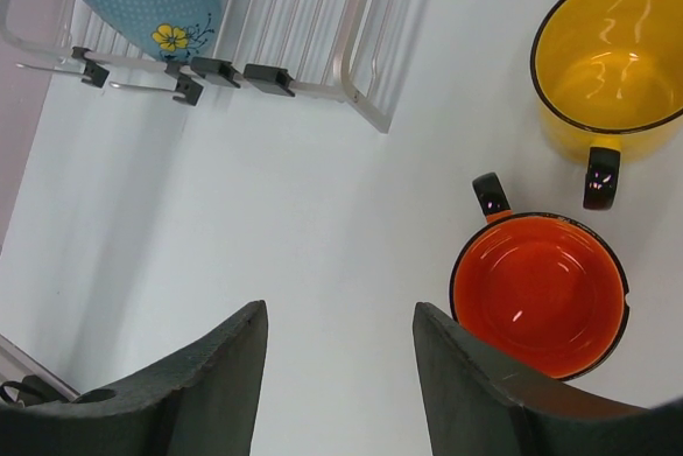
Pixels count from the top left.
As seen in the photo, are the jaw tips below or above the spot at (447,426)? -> In the photo, the jaw tips are above the spot at (447,426).
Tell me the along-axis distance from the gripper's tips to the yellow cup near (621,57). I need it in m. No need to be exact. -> Around 0.20 metres to go.
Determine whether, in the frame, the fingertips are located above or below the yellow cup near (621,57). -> In the frame, the fingertips are below the yellow cup near (621,57).
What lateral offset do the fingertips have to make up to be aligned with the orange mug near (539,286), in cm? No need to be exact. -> From here, 13 centimetres right.
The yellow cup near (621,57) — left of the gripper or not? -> No.
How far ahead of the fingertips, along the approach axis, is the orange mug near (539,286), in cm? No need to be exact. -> Approx. 10 centimetres.
